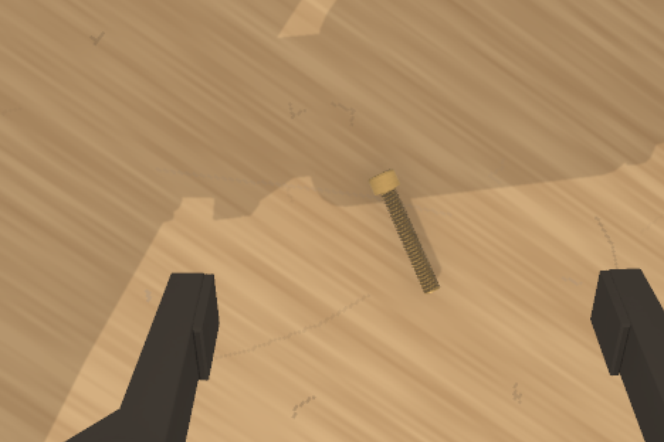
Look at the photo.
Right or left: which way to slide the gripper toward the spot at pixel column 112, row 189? Left
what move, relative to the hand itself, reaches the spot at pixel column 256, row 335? 3.1 cm to the left, 2.3 cm down and 1.4 cm forward
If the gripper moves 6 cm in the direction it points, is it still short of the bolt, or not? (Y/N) N
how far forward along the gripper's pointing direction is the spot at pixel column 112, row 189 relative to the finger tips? 2.9 cm
